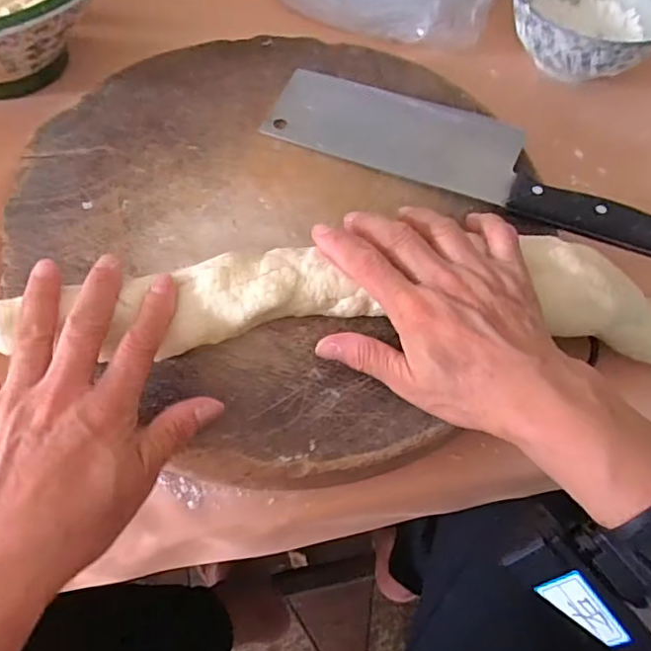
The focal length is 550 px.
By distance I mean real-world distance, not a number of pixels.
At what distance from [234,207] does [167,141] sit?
0.266 feet

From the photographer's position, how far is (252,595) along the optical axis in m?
0.72

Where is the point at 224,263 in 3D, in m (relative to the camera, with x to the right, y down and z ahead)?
(-0.055, -0.033, 0.302)

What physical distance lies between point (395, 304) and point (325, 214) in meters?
0.11

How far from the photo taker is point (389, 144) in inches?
16.17

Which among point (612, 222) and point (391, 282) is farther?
point (612, 222)

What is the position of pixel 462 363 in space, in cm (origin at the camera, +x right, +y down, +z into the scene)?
(6.8, 1.9, 27.4)

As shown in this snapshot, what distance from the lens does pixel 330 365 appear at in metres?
0.32

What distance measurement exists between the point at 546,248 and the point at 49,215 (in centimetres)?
30.8

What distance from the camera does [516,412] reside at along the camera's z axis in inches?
10.49

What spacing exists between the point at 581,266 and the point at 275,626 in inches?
24.46

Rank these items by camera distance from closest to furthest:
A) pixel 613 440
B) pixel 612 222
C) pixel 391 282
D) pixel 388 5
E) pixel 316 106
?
pixel 613 440 < pixel 391 282 < pixel 612 222 < pixel 316 106 < pixel 388 5

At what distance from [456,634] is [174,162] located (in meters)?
0.40

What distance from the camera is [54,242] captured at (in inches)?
13.72

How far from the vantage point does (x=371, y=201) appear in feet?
1.24

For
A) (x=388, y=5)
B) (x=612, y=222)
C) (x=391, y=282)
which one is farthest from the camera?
(x=388, y=5)

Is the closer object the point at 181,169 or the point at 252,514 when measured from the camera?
the point at 252,514

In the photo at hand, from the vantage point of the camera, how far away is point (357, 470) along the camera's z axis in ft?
0.99

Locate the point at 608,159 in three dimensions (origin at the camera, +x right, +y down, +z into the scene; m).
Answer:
(0.234, -0.137, 0.469)

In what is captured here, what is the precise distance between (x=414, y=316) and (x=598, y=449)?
4.09 inches

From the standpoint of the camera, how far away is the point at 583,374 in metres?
0.27

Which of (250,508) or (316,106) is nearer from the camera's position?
(250,508)

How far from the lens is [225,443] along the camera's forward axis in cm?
28.8
